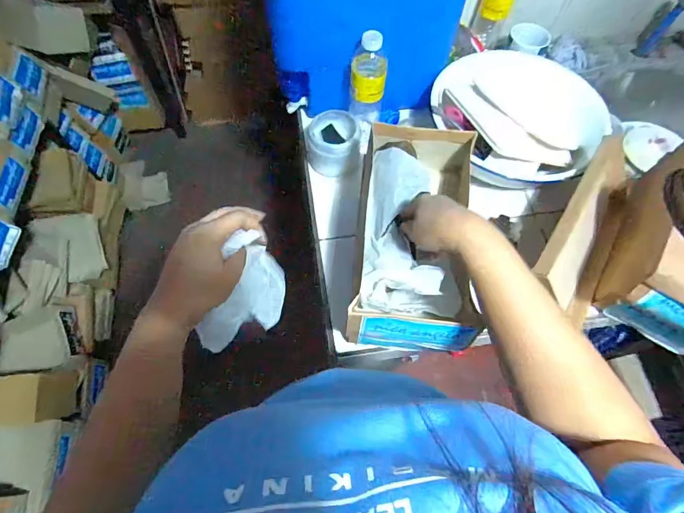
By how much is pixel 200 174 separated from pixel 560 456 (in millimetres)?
2058

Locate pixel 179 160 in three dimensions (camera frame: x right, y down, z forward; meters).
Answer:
(-0.821, -0.484, 1.933)

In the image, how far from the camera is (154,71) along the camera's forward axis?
1659mm

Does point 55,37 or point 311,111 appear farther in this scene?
point 55,37

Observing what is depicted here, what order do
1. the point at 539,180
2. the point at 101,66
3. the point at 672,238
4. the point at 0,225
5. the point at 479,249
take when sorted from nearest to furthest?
the point at 479,249 → the point at 672,238 → the point at 539,180 → the point at 0,225 → the point at 101,66

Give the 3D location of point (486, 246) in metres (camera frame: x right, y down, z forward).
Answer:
(0.131, -0.010, 0.352)

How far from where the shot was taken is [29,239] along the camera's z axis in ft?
3.576

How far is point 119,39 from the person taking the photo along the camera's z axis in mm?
1465

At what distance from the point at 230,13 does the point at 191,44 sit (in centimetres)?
21.1

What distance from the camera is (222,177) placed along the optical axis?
2071 millimetres

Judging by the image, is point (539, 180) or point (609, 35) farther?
point (609, 35)

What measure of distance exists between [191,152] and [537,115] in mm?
1684

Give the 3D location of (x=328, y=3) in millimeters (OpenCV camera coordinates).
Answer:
(-24, -408, 623)

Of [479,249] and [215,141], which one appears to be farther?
[215,141]

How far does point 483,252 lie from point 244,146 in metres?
1.900

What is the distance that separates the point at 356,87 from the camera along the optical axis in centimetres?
64.9

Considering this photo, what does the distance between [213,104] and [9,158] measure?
111.6cm

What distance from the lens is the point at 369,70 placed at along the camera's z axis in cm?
64.4

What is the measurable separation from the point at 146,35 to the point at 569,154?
164.2 cm

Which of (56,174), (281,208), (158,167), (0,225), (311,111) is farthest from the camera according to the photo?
(281,208)

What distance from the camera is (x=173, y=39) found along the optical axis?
1.634 metres

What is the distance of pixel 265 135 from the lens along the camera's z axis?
2.052 m

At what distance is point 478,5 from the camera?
81.7 cm
